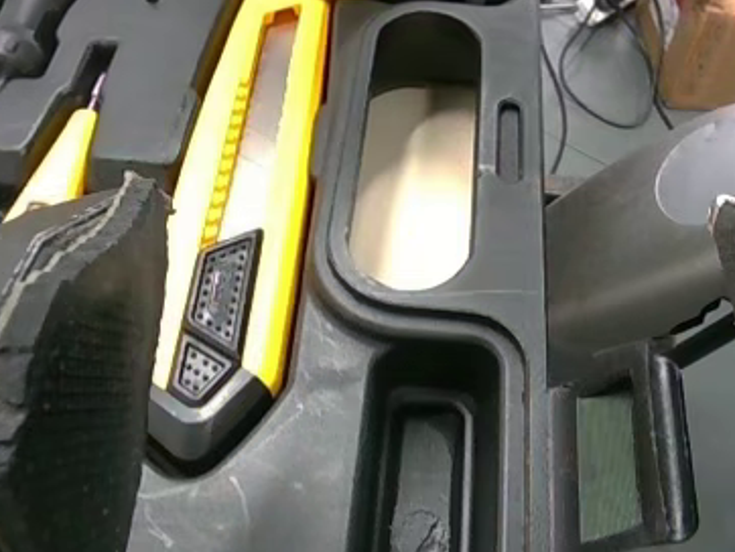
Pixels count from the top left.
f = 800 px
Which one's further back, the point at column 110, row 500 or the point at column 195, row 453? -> point at column 195, row 453
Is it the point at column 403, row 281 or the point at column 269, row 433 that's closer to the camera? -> point at column 269, row 433
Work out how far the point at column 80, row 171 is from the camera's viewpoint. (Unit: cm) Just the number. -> 19.0
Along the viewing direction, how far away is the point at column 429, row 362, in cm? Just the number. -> 16.2
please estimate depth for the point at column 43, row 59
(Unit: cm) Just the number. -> 20.7
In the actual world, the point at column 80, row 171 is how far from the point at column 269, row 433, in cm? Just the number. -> 8.3
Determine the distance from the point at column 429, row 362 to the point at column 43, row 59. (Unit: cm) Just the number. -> 12.9
